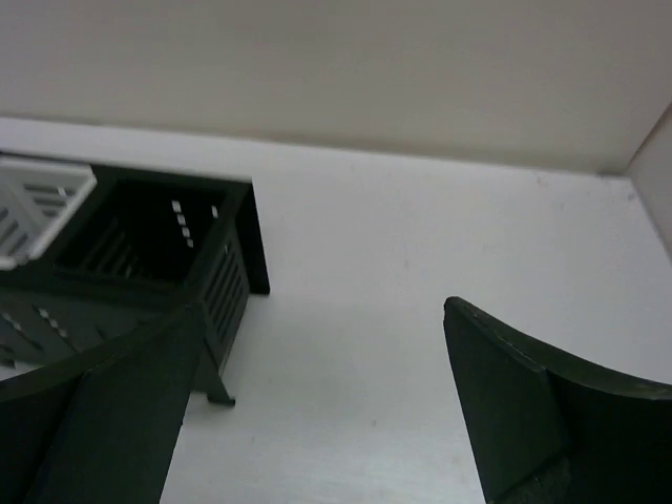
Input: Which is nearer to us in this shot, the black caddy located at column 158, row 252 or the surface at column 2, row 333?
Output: The surface at column 2, row 333.
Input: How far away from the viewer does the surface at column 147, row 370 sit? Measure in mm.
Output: 105 mm.
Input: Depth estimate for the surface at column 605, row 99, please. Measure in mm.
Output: 439 mm.
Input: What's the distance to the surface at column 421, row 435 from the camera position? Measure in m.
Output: 0.296 m.
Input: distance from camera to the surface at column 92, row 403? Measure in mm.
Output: 82 mm.
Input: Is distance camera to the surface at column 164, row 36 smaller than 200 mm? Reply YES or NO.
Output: NO.
